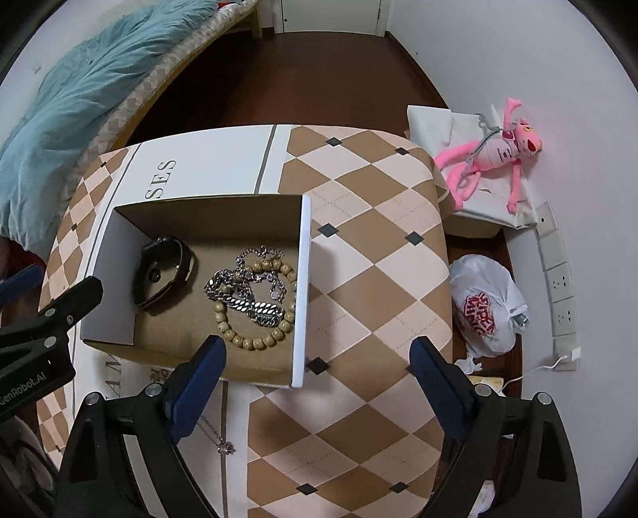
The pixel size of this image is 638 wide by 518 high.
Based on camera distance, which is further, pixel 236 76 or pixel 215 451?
pixel 236 76

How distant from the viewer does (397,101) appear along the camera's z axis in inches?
38.03

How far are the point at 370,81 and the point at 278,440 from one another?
4.897 feet

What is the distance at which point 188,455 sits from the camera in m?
0.159

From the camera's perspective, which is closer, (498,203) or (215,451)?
(215,451)

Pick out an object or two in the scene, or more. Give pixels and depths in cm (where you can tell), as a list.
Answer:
- diamond-patterned cloth [379, 279]: 21.5 cm
- tan bead bracelet [239, 338]
- white plastic bag [487, 307]: 46.8 cm
- pink plush toy [490, 159]: 51.7 cm
- black watch [163, 275]: 21.2 cm
- open cardboard box [303, 286]: 13.8 cm

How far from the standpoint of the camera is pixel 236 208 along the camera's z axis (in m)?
0.173

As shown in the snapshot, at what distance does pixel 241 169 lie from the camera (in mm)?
253

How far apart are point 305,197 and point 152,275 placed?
0.178 meters

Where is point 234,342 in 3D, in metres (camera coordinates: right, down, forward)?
(-0.069, 0.059, 0.189)

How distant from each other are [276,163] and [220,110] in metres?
1.013

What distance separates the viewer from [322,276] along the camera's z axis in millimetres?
215

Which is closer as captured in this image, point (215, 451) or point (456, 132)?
point (215, 451)

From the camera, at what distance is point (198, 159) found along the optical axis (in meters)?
0.261

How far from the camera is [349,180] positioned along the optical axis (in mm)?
248

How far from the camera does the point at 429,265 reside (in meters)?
0.218

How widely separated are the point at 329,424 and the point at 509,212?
71.2 cm

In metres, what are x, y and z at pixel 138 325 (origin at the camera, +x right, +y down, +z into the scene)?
(-0.181, 0.055, 0.196)
